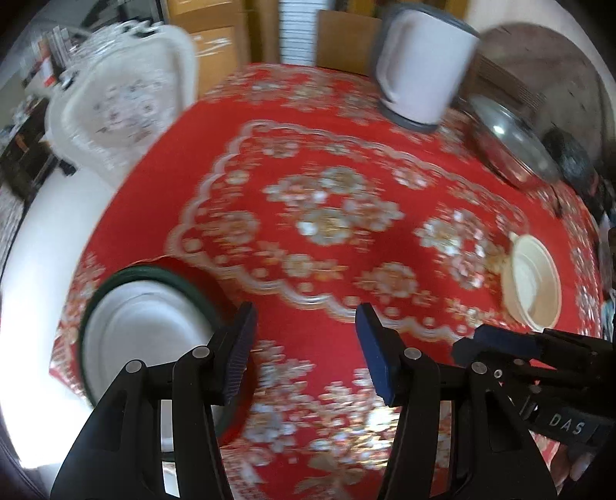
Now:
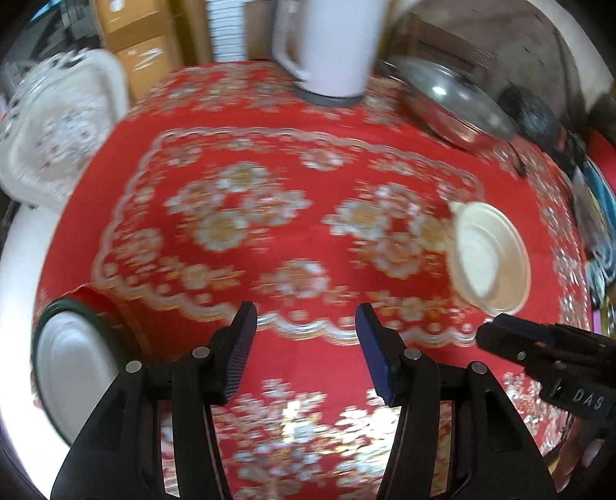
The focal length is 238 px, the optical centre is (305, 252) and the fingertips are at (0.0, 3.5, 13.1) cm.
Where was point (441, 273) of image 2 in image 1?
[496, 290]
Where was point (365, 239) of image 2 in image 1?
[445, 254]
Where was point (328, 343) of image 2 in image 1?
[415, 339]
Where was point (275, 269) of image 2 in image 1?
[374, 269]
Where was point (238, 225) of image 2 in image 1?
[341, 224]
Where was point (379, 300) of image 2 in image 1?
[453, 306]
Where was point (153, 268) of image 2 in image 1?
[248, 250]
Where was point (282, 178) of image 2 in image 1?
[379, 189]
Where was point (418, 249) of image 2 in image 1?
[481, 268]
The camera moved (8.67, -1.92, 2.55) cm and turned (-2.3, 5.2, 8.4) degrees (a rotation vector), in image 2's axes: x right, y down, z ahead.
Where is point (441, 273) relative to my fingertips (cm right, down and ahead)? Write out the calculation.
Match in image 1: (496, 290)
Lens distortion: too large to triangulate
Estimated depth ≈ 25.1 cm
Right of the camera ≈ 16.2 cm
Down from the camera ≈ 2.6 cm
Offset = (right, down, depth) - fingertips = (16.2, 2.6, 25.1) - (0.0, 3.5, 13.1) = (16.2, -0.9, 12.0) cm
Between the fingers? no
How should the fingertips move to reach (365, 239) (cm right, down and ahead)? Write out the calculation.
Match in image 1: (445, 254)
Lens distortion: too large to triangulate
Estimated depth ≈ 26.1 cm
Right of the camera ≈ 6.8 cm
Down from the camera ≈ -1.4 cm
Offset = (right, down, depth) - fingertips = (6.8, -1.4, 26.1) - (0.0, 3.5, 13.1) = (6.8, -4.9, 13.0) cm
Between the fingers? no
